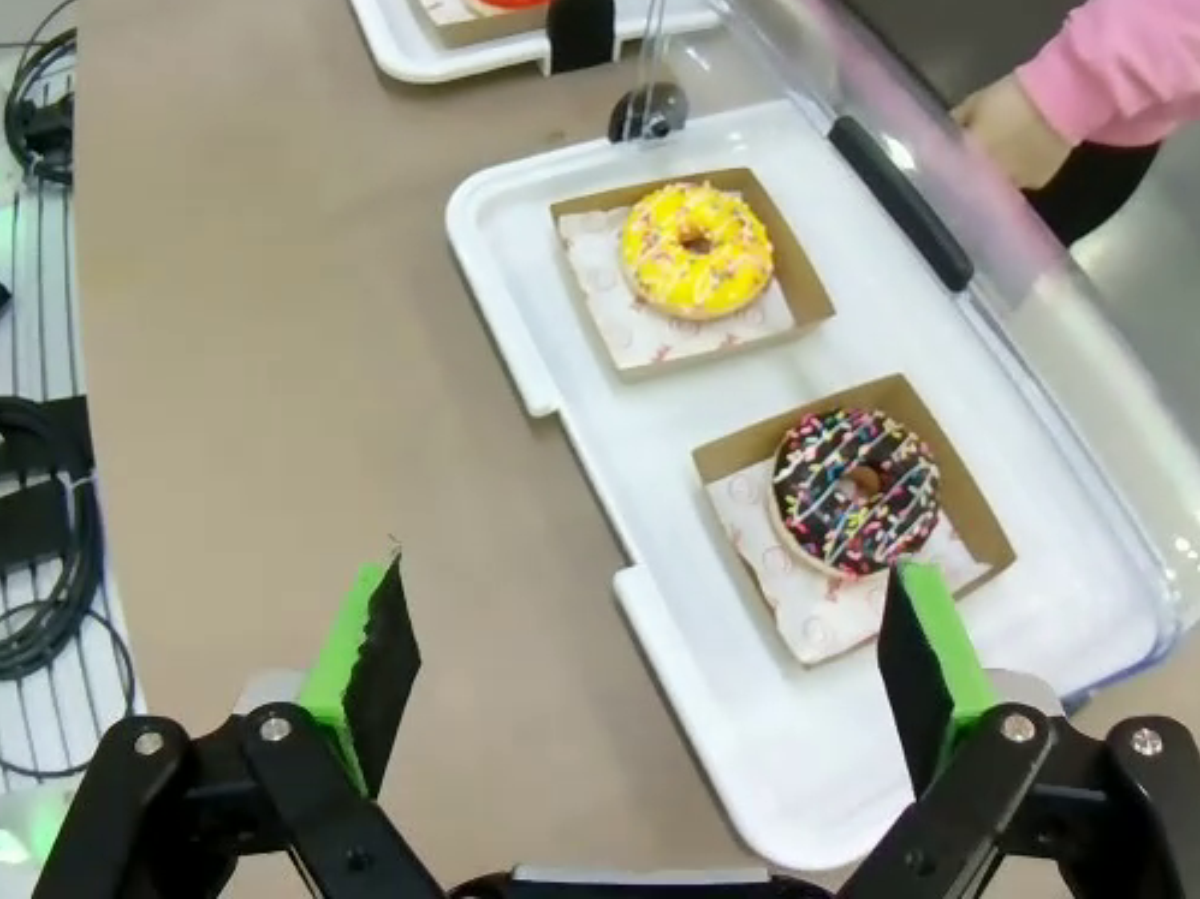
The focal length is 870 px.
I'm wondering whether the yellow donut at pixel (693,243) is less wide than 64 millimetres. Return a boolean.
false
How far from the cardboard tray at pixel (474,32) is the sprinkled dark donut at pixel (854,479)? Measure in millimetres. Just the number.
447
